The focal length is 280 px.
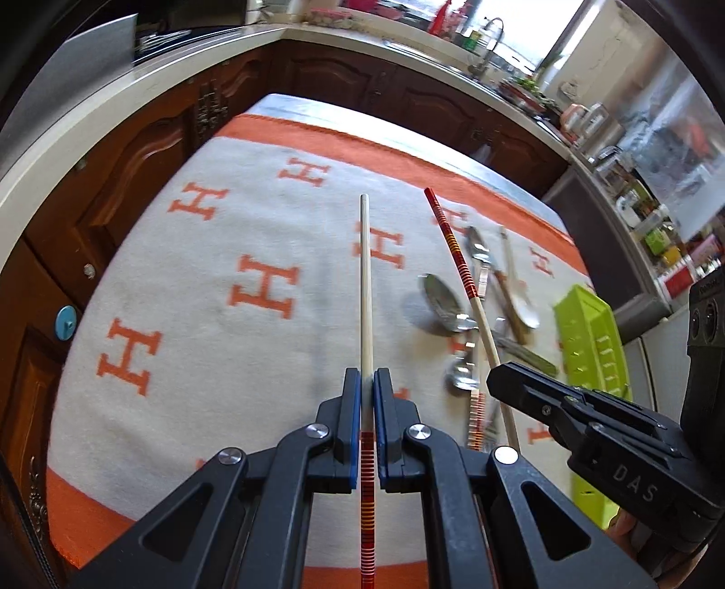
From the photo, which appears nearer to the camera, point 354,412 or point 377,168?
point 354,412

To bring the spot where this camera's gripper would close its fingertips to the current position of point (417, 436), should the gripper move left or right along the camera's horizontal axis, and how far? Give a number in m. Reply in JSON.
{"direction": "right", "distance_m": 0.017}

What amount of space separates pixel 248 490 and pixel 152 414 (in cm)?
11.5

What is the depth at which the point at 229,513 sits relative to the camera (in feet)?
0.159

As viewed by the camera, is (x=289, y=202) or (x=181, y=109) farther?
(x=181, y=109)

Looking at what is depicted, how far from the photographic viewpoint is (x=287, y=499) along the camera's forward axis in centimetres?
5.3

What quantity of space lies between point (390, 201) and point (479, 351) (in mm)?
180

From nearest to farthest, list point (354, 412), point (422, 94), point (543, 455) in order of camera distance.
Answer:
1. point (354, 412)
2. point (543, 455)
3. point (422, 94)

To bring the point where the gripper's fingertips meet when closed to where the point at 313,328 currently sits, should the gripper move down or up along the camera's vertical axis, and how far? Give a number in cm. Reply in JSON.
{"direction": "up", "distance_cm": 2.1}

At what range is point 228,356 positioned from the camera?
0.162 meters

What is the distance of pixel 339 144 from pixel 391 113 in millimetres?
580

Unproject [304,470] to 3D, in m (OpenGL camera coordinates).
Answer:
(-0.015, -0.044, -0.064)

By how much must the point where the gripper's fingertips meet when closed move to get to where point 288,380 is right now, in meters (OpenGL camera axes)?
(-0.045, -0.011, -0.037)

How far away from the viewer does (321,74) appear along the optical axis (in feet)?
1.982

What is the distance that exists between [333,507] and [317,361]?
96 mm

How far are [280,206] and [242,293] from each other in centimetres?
9.6

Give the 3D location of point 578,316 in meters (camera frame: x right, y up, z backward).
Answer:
(0.260, -0.010, -0.260)

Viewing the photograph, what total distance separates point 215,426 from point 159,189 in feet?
1.271

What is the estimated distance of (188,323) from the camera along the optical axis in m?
0.161

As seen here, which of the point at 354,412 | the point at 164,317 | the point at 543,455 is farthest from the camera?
the point at 543,455

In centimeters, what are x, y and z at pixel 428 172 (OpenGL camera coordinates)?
(9.5, 19.1, -35.2)

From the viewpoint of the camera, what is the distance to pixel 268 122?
0.305 m

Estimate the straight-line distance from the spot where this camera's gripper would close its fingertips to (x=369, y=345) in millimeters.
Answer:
18

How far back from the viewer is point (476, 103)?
654 mm

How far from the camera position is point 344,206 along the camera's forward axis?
0.853 feet

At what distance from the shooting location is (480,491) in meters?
0.063

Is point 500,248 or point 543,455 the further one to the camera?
point 500,248
